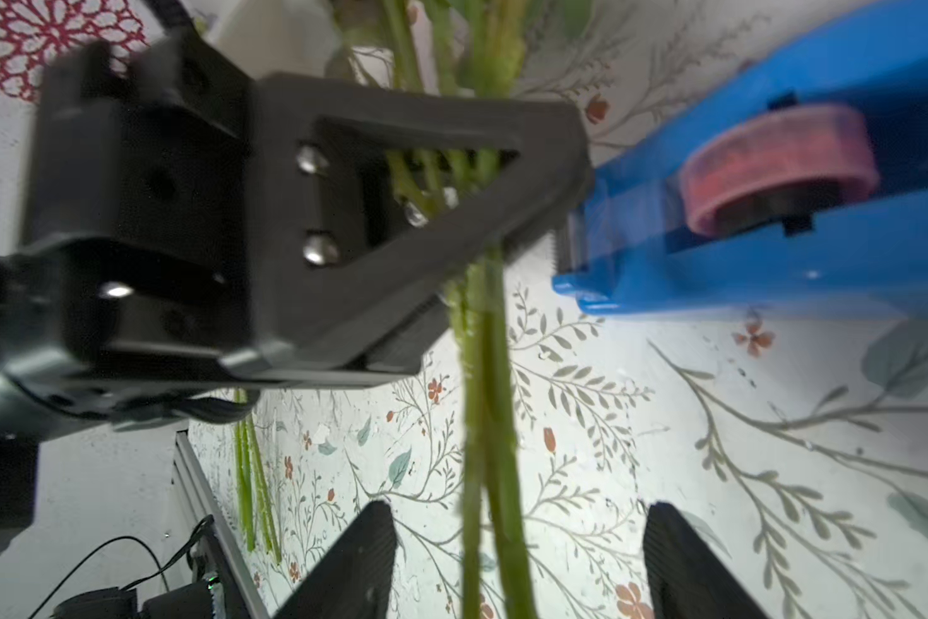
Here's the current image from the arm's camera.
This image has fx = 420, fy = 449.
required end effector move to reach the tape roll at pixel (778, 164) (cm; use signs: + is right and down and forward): (+5.1, -7.0, +2.3)
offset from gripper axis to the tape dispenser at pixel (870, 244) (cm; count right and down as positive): (+6.7, -5.8)
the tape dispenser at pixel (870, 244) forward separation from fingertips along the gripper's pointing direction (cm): 1.4
